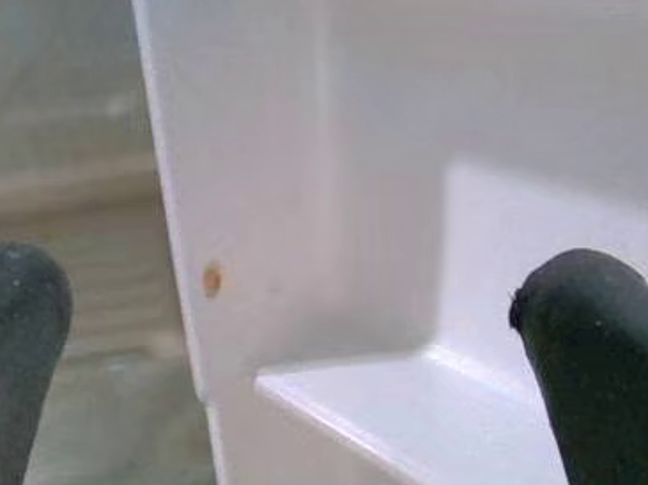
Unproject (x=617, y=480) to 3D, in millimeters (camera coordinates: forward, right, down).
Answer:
(84, 32, 27)

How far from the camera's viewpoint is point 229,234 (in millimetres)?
301

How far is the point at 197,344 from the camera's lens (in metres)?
0.317

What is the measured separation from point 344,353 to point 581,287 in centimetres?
26.1

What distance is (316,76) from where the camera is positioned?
0.286m

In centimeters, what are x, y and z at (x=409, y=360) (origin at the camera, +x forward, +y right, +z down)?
(33.8, 3.9, 5.5)

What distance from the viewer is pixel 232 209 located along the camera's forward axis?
0.975 feet

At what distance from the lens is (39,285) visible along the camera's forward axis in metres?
0.088

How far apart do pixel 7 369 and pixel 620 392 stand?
0.068 meters

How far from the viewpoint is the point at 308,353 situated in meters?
0.345

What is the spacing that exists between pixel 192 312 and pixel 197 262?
0.080 feet

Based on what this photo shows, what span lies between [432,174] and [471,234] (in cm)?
2.9

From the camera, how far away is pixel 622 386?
82 mm

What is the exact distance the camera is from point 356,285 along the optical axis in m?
0.337

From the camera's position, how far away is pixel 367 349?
0.348 metres

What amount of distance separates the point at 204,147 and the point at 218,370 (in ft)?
0.358

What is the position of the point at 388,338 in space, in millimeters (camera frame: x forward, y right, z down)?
(343, 30, 46)
